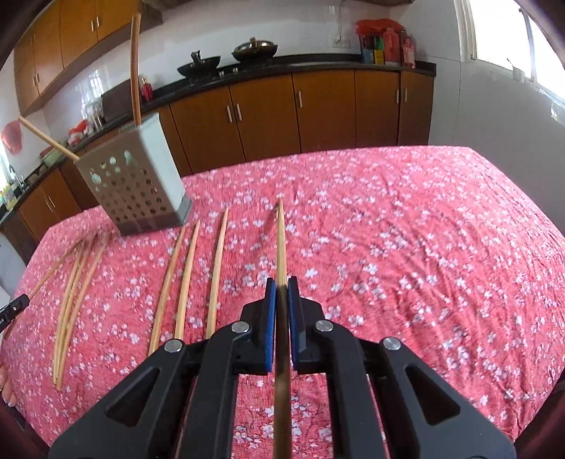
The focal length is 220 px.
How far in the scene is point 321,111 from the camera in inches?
49.82

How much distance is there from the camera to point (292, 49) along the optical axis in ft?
4.472

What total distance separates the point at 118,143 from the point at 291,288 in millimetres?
238

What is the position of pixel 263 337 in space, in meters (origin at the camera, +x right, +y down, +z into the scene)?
(-0.007, 0.038, 0.070)

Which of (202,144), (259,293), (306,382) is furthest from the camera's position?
(202,144)

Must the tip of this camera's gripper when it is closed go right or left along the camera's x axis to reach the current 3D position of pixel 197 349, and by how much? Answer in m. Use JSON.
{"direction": "left", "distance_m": 0.032}

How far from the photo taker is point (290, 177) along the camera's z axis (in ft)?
1.079

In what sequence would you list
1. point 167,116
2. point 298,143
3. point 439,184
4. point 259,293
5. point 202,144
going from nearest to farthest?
1. point 259,293
2. point 439,184
3. point 167,116
4. point 202,144
5. point 298,143

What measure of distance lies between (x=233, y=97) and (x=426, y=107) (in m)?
1.493

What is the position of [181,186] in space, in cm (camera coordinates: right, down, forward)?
(-14.1, -6.0, 27.8)

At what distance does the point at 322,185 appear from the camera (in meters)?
0.303

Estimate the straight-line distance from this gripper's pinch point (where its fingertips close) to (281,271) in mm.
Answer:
13

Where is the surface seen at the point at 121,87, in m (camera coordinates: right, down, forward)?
(-1.375, -1.220, 1.172)

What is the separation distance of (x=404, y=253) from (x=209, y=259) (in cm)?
20.5

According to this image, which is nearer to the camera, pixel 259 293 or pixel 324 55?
pixel 259 293

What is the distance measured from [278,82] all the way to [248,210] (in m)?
1.190

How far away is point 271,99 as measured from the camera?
1.166 m

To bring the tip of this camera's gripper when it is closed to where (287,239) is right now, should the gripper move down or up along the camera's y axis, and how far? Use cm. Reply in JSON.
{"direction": "up", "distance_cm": 2.5}

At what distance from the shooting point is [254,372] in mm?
62

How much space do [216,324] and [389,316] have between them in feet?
0.477

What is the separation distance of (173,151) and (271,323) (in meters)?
1.484

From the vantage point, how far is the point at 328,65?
1.055 m

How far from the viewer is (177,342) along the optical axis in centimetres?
6.2

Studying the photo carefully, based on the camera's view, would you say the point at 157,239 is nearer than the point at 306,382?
No

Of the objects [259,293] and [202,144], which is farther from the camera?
[202,144]

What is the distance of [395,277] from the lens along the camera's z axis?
178mm

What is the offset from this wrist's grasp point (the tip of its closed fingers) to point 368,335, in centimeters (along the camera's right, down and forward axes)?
(6.5, 4.6, 1.6)
